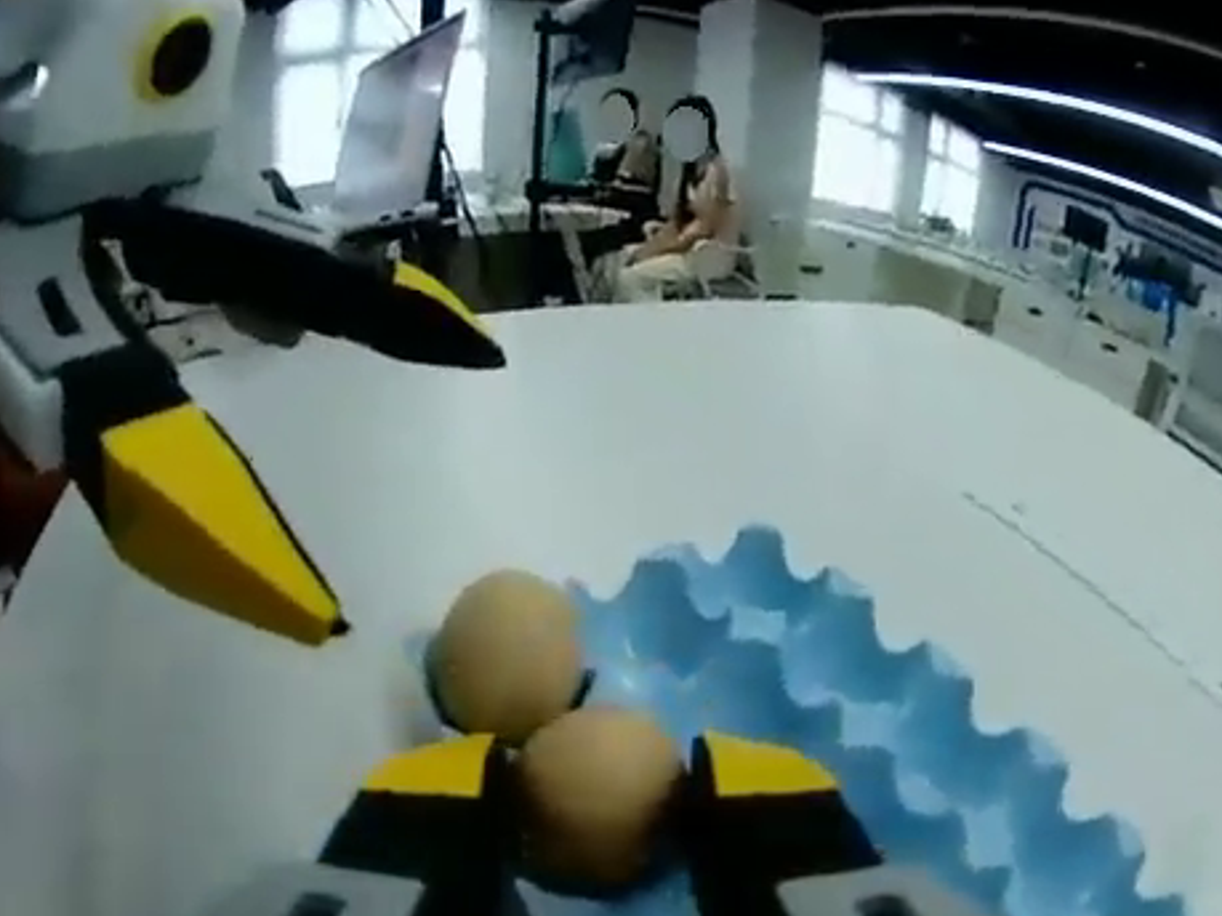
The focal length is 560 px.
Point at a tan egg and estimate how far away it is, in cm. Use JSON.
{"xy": [504, 661], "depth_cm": 13.5}
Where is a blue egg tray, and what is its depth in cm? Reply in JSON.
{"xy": [736, 645], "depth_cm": 15.9}
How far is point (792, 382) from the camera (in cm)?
45.9
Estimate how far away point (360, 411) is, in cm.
36.6
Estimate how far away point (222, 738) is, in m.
0.145
